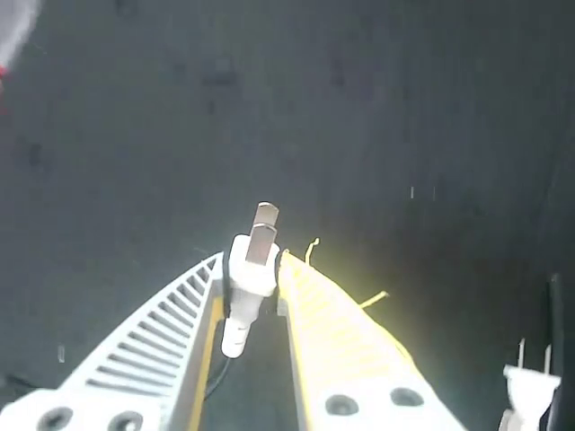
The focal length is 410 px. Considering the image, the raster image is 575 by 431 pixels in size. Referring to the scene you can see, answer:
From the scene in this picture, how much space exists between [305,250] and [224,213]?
0.200ft

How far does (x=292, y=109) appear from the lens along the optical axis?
28.8 centimetres

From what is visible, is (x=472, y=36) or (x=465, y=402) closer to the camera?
(x=465, y=402)

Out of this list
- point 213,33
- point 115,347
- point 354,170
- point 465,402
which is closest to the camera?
point 115,347

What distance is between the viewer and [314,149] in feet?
0.910

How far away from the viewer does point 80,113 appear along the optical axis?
326mm

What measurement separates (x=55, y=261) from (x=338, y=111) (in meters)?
0.228

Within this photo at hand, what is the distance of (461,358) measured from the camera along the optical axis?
0.761 ft

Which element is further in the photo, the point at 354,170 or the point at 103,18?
the point at 103,18

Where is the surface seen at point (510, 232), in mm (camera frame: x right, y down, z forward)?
(138, 13, 244)

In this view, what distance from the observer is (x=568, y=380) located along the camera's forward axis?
0.216m

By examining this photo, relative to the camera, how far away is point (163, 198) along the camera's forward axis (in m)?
0.291

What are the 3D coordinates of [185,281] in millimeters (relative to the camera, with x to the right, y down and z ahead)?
(-25, 19, 111)

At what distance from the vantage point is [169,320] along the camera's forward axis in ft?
0.316

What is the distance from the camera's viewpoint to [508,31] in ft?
0.889

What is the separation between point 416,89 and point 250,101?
115 millimetres

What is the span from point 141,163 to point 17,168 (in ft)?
0.354
